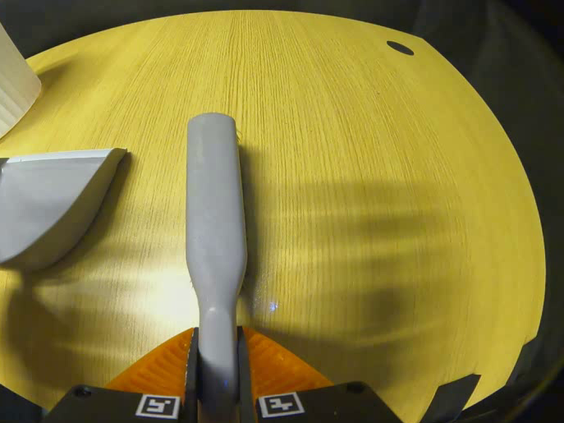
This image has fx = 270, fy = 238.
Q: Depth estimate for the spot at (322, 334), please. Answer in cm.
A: ~14.8 centimetres
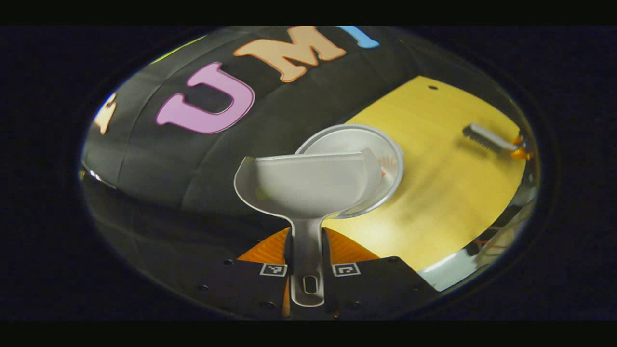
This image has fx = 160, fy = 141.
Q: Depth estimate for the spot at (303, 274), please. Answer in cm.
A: ~9.2 centimetres
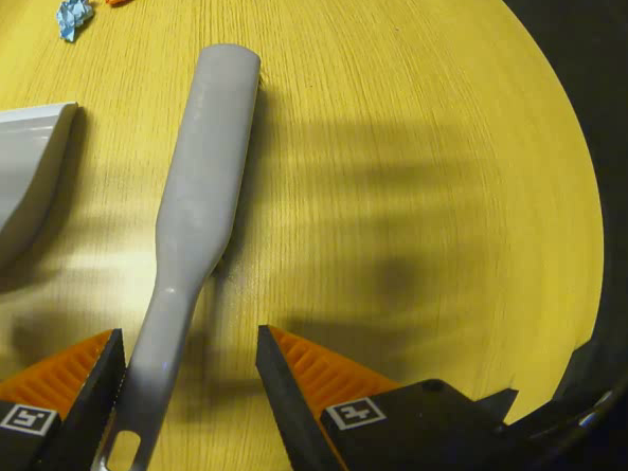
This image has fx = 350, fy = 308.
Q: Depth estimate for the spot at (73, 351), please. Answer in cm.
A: ~10.4 centimetres
